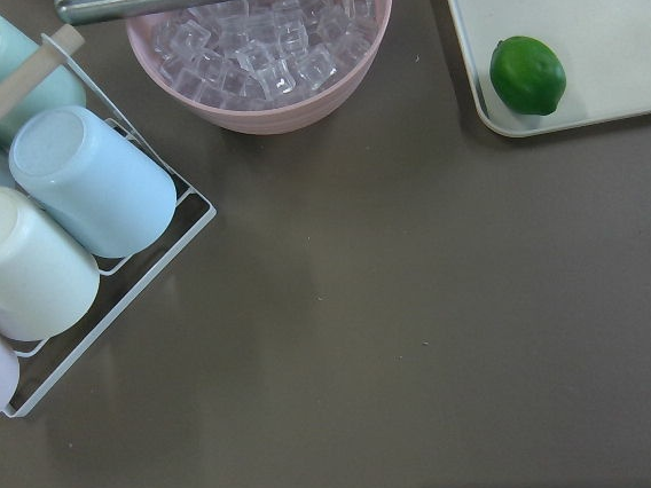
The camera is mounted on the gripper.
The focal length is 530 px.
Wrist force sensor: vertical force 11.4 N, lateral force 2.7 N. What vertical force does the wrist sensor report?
The wrist sensor reports a vertical force of 11.4 N.
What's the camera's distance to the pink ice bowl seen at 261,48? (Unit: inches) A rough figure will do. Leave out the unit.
17
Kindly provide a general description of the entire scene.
The photo shows a dark, largely empty work surface viewed from above. A pink bowl of clear ice cubes stands at the top, with a metal object extending over its rim, and a rack of pastel cups is on the left. A green lime rests on a pale tray in the upper right corner.
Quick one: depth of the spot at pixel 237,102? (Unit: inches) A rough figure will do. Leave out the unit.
16
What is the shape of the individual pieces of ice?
The pieces of ice are roughly cube-shaped.
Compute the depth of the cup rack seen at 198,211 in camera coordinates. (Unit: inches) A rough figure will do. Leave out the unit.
18
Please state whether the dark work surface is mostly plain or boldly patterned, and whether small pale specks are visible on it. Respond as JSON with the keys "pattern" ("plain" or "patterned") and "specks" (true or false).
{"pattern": "plain", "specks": true}
